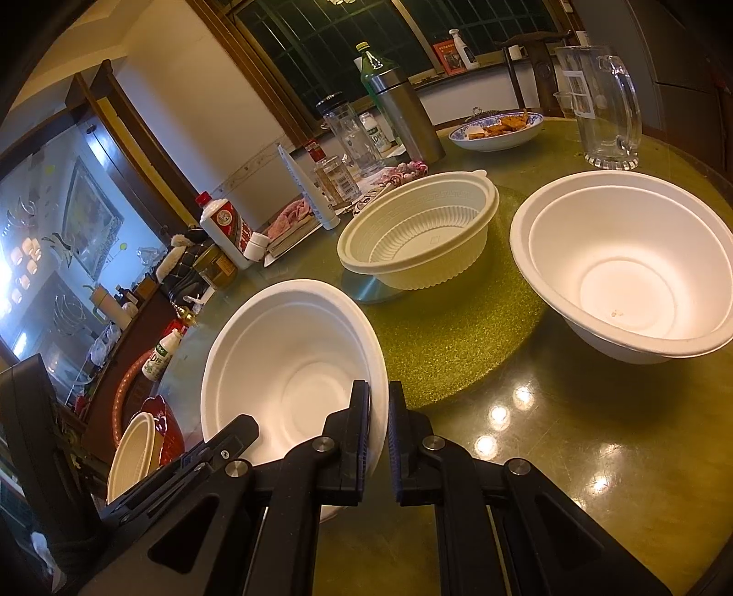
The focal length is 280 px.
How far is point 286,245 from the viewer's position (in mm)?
463

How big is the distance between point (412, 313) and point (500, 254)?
9.2 cm

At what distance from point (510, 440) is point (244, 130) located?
6.338 ft

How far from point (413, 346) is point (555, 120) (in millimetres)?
563

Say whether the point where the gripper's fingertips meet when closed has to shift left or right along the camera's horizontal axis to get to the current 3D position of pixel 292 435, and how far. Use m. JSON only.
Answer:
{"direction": "left", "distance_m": 0.054}

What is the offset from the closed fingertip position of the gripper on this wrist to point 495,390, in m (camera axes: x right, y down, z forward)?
(0.074, 0.010, 0.031)

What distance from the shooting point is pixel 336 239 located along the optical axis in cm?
39.7

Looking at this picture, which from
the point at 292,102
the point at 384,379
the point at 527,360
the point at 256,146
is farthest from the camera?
the point at 256,146

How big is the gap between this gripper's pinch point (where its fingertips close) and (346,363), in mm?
41

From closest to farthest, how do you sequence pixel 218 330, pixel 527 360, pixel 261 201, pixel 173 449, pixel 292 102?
1. pixel 527 360
2. pixel 173 449
3. pixel 218 330
4. pixel 292 102
5. pixel 261 201

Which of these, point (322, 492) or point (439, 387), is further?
point (439, 387)

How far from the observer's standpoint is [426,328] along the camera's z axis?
21.1 centimetres

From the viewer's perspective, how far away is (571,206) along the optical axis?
0.480 feet

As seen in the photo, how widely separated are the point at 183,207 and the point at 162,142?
70.5cm

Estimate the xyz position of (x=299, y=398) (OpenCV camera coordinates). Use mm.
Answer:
(-49, 54, 177)

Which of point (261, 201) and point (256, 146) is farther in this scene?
point (261, 201)

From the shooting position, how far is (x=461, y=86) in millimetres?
1085

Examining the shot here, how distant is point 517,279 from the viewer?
7.76 inches

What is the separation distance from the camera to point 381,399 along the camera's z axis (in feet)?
0.351

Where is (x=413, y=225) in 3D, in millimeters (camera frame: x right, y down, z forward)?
(42, -96, 288)

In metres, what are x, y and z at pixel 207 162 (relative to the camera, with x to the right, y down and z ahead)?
(-1.155, -1.060, 1.494)

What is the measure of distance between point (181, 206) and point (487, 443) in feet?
6.142

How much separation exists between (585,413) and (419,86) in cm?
161.0

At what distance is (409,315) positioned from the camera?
0.750 feet

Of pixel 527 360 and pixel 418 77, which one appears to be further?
pixel 418 77

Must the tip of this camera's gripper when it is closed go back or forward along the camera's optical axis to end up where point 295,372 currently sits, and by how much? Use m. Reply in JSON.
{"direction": "forward", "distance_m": 0.055}

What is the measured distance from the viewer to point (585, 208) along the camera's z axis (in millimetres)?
145
